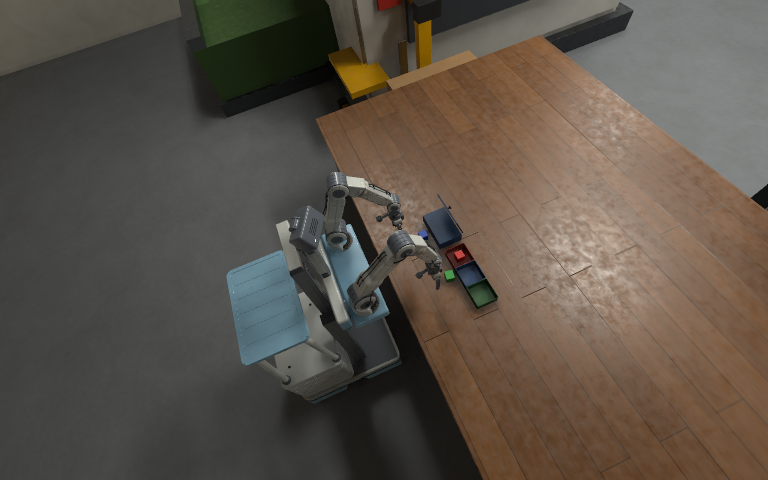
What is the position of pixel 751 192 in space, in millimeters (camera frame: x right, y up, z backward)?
(3023, 391, -2886)

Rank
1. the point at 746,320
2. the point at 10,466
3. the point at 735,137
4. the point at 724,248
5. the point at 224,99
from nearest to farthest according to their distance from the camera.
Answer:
the point at 746,320
the point at 724,248
the point at 10,466
the point at 735,137
the point at 224,99

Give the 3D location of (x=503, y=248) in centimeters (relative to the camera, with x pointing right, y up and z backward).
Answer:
(67.0, -4.8, -196.7)

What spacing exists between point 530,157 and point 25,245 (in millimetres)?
4829

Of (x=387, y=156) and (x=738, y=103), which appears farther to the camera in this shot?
(x=738, y=103)

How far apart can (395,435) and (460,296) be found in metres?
1.137

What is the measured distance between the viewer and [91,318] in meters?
3.049

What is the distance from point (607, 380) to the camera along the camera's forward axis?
1572 mm

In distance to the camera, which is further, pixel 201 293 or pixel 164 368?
pixel 201 293

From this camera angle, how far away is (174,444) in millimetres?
2449

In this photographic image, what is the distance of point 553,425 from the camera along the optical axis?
1.510 metres

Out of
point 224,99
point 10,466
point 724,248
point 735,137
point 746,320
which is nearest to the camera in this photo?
point 746,320

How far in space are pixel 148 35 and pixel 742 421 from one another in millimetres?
7739

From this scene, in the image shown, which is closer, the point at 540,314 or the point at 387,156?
the point at 540,314

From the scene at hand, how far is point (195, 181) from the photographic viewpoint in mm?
3753

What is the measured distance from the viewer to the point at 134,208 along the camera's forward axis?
366.0 centimetres

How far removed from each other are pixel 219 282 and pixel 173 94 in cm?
308.3

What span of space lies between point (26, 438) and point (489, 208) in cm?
370.6

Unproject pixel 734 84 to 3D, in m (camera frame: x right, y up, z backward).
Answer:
(3.508, 1.556, -3.512)

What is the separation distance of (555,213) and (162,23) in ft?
22.250

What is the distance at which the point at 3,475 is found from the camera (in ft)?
8.147

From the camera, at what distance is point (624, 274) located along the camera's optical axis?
180.7 centimetres

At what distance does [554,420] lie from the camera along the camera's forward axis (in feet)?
4.984
